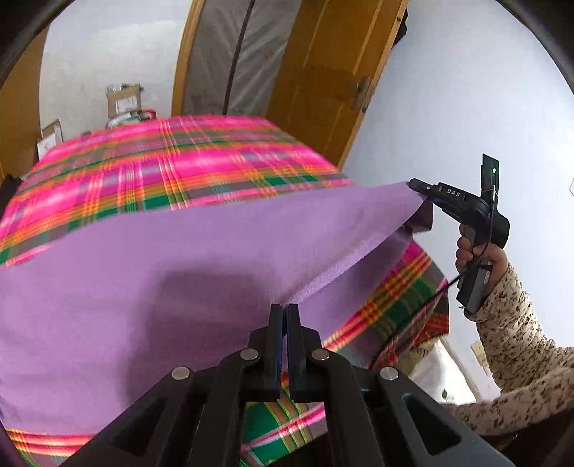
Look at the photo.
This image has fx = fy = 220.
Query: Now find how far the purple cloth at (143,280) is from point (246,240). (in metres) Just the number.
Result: 0.104
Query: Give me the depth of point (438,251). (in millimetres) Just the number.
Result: 938
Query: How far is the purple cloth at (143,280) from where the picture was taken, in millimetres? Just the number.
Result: 159
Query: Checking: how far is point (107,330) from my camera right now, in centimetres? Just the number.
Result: 12.4
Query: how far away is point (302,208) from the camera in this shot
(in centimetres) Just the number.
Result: 24.6
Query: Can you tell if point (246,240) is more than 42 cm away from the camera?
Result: No.
